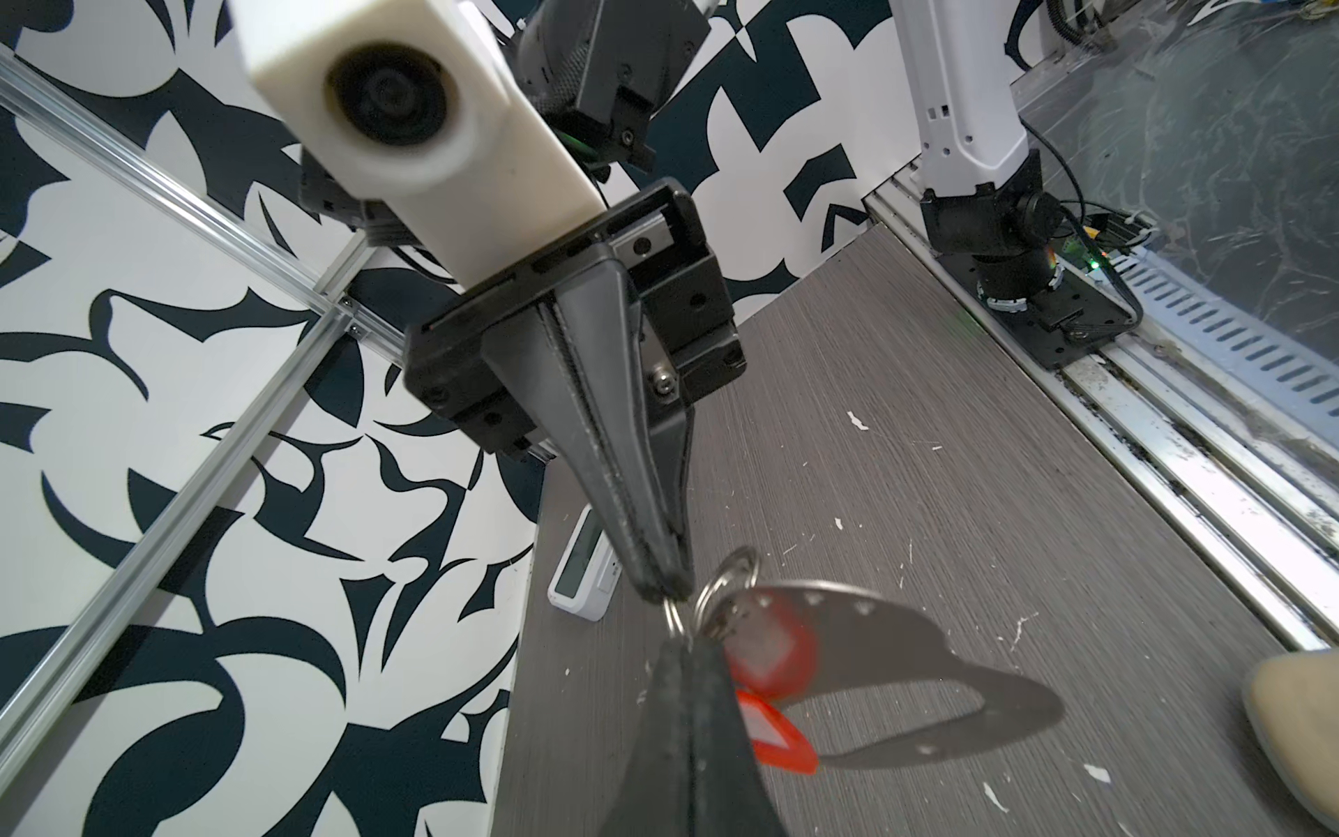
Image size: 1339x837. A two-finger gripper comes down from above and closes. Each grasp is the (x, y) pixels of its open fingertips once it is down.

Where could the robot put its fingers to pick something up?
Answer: [[982, 654], [997, 774]]

